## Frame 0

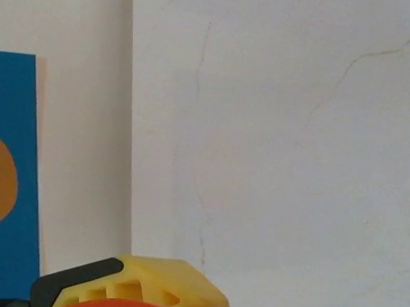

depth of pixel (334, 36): 14.9 inches
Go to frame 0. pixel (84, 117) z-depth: 28.4 inches
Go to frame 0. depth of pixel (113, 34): 29.4 inches
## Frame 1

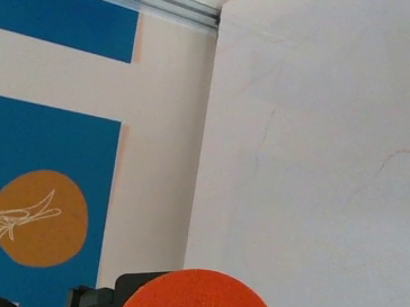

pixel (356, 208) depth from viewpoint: 17.2 inches
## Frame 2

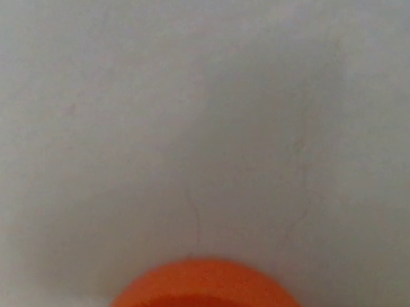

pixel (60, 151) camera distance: 3.8 inches
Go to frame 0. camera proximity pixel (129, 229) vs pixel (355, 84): pixel (355, 84)
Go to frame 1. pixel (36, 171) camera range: 28.4 inches
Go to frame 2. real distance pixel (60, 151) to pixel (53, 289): 1.3 inches
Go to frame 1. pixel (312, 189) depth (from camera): 19.7 inches
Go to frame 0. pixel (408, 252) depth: 12.7 inches
